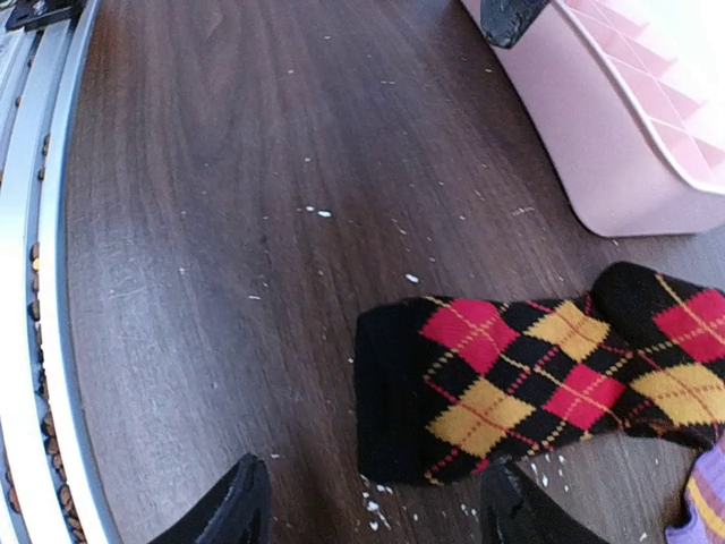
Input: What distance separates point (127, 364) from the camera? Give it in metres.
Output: About 0.130 metres.
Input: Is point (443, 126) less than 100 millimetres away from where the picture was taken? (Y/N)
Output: N.
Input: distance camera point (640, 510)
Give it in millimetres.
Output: About 160 millimetres.
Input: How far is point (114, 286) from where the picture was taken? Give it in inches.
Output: About 5.5 inches.
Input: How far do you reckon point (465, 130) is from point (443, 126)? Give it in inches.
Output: About 0.6 inches.
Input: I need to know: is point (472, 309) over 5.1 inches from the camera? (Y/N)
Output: Y.
